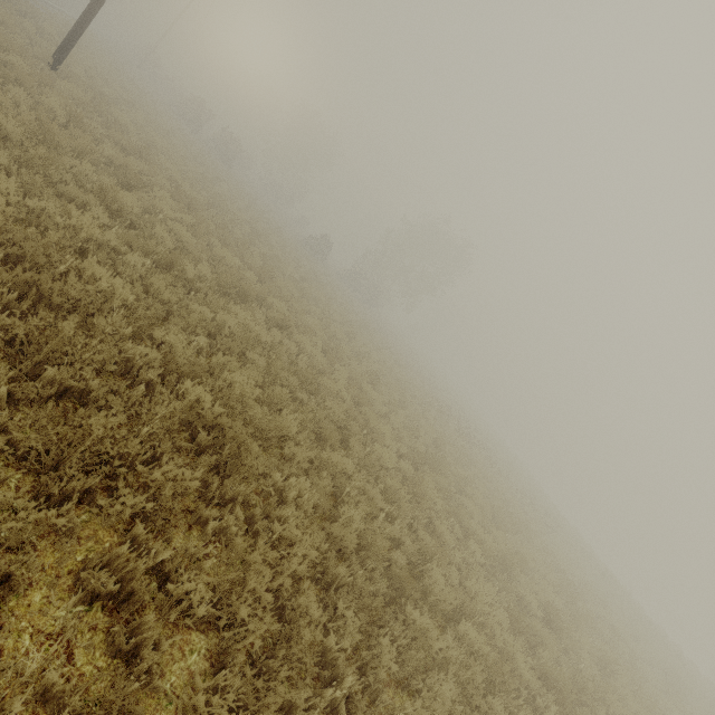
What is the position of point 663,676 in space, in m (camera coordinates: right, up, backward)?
(12.73, -13.29, -14.90)

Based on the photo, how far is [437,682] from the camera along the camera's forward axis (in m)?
4.43

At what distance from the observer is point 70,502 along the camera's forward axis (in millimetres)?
2861

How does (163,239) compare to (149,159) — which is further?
(149,159)

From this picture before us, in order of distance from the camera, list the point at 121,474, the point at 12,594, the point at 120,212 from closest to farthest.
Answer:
the point at 12,594 < the point at 121,474 < the point at 120,212

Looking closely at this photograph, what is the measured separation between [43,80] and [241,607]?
13.9 m

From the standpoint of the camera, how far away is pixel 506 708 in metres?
5.04

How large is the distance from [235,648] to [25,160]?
790 cm

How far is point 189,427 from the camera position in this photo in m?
4.68

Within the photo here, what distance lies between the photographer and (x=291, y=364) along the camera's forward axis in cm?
942

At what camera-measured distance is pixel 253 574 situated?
311 cm

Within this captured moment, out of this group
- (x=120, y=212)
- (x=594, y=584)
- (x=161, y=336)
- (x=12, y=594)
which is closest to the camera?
(x=12, y=594)

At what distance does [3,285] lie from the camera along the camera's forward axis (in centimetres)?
397

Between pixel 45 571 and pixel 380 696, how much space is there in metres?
3.34

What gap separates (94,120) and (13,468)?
12853 mm

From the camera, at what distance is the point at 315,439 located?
735cm

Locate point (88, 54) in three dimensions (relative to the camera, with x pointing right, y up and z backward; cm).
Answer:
(-1413, 1595, -1880)

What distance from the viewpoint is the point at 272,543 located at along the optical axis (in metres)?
3.95

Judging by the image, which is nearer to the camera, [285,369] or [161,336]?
[161,336]

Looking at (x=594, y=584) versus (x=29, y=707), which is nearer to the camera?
(x=29, y=707)

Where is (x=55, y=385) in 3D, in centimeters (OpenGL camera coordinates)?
(-294, -28, -348)
